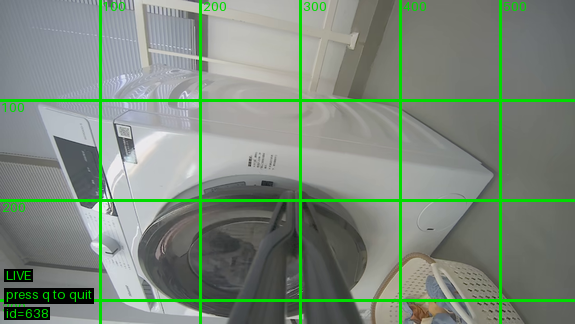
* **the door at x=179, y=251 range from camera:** 436 mm
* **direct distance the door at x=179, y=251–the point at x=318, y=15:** 1037 mm
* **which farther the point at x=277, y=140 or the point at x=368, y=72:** the point at x=368, y=72
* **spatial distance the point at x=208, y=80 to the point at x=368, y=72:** 722 mm
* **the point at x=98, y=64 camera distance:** 1142 mm
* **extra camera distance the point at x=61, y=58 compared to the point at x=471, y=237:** 635 mm
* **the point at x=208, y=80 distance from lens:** 554 mm
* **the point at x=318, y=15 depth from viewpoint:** 963 mm
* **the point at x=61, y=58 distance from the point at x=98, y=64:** 183 mm
